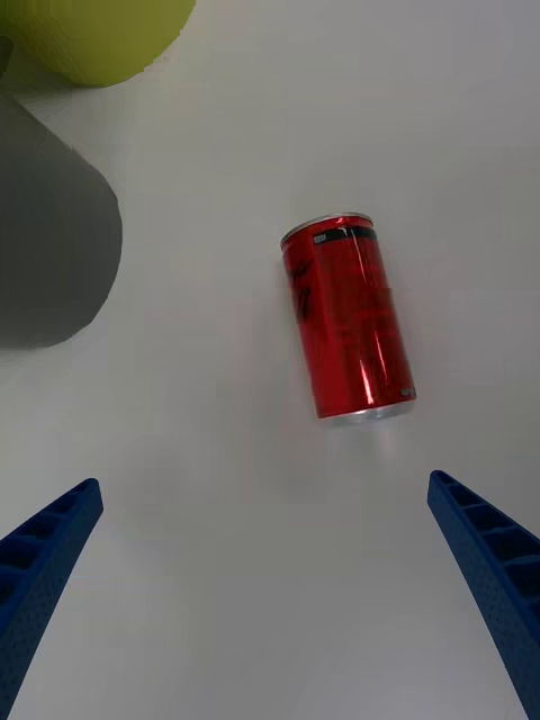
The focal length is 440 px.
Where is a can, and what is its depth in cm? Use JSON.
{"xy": [347, 318], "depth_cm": 21.8}
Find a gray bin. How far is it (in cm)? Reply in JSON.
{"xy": [46, 248], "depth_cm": 25.7}
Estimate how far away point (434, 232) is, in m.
0.250
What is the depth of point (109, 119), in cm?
33.4
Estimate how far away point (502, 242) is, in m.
0.237
